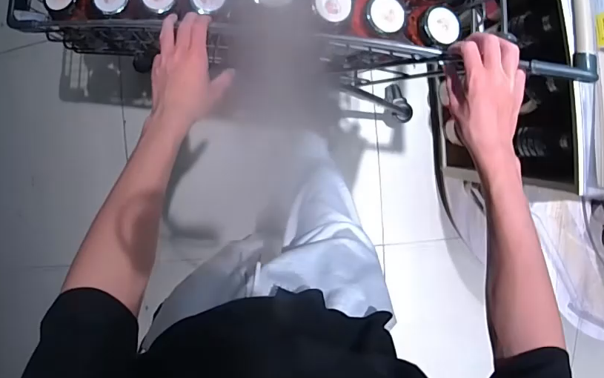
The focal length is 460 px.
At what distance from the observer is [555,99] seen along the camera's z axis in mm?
734

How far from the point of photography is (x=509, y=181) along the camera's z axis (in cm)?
45.3

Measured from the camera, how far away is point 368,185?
57.82 inches

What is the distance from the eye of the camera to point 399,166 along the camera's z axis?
1.469 metres

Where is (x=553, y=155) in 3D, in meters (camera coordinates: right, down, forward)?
(0.474, -0.066, 0.765)

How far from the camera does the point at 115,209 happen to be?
0.388m

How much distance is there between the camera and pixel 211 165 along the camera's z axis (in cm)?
143.3

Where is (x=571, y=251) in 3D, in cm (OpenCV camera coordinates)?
(58.5, 12.7, 85.8)

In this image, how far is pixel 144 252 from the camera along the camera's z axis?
38.5 cm

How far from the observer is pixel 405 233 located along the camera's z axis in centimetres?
147.9

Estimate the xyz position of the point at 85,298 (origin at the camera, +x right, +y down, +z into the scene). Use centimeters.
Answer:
(-17.6, 8.9, 33.5)

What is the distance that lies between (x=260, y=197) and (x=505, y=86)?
3.066 ft

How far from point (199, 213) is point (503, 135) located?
1.193m

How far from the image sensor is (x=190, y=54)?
1.720 feet

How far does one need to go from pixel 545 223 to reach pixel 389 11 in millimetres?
567
